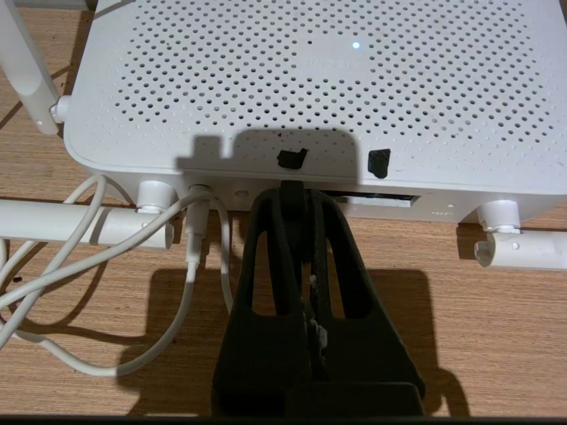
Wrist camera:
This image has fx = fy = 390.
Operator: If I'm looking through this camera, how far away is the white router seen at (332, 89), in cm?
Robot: Roughly 15.2 cm
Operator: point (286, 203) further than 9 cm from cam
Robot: Yes
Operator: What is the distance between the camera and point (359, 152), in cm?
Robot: Roughly 14.3 cm
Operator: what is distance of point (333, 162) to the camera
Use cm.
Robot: Roughly 14.1 cm
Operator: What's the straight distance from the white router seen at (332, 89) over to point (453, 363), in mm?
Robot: Roughly 118 mm
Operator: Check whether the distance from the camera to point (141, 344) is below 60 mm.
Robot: No
